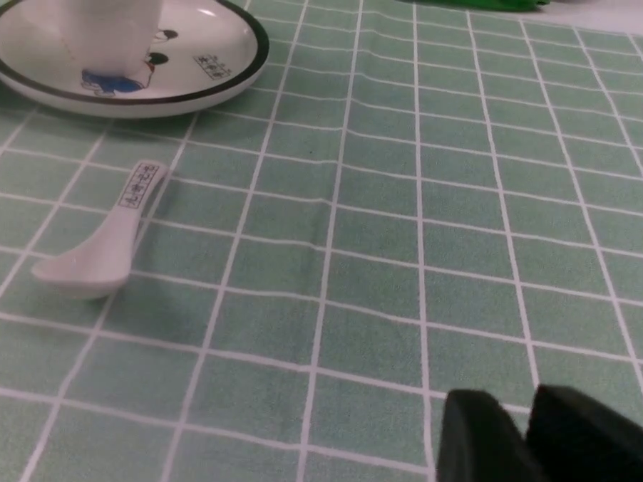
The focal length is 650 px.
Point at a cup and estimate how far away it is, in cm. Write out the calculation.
Pixel: (107, 27)
Endpoints: (63, 38), (152, 38)
Size in the image = 152 - 63 = 89 px
Real size ≈ 5.8 cm
Distance = focal length × real size / size in the image = 650 × 5.8 / 89 = 42.4 cm
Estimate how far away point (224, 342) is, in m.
0.285
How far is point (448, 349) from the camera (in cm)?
29.4
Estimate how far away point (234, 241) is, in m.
0.335
